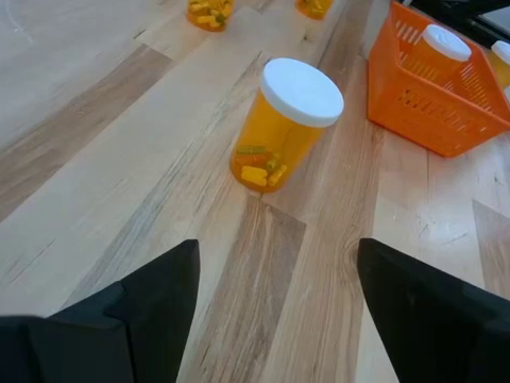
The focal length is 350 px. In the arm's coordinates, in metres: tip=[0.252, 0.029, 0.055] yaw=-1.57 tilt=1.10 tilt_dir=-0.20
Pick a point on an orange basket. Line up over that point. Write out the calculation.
Orange basket: at (451, 116)
Spot straight below the gripper: (221, 326)
Offset right in the picture ≈ 0.172 m
Offset up in the picture ≈ 0.177 m
Picture right, in the arm's axes = (cos(yaw), sin(yaw)) = (cos(-1.57), sin(-1.57)) = (0.001, -1.000)
Picture up, in the arm's axes = (-sin(yaw), cos(yaw)) = (1.000, 0.001)
Move = offset right × picture right + offset up × picture up = 0.172 × (0.001, -1.000) + 0.177 × (1.000, 0.001) = (0.177, -0.172) m
Goal = tip + move = (0.252, 0.029) + (0.177, -0.172) = (0.429, -0.143) m
Distance to move = √(0.177² + (-0.172)²) = 0.247 m
Lined up before the move (within 0.02 m)? 0.247 ≥ 0.02, so no
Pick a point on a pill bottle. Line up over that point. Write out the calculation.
Pill bottle: at (296, 107)
Spot straight below the gripper: (221, 326)
Offset right in the picture ≈ 0.010 m
Offset up in the picture ≈ 0.078 m
Picture right, in the arm's axes = (cos(yaw), sin(yaw)) = (cos(-1.57), sin(-1.57)) = (0.001, -1.000)
Picture up, in the arm's axes = (-sin(yaw), cos(yaw)) = (1.000, 0.001)
Move = offset right × picture right + offset up × picture up = 0.010 × (0.001, -1.000) + 0.078 × (1.000, 0.001) = (0.078, -0.010) m
Goal = tip + move = (0.252, 0.029) + (0.078, -0.010) = (0.330, 0.019) m
Distance to move = √(0.078² + (-0.010)²) = 0.079 m
Lined up before the move (within 0.02 m)? 0.079 ≥ 0.02, so no
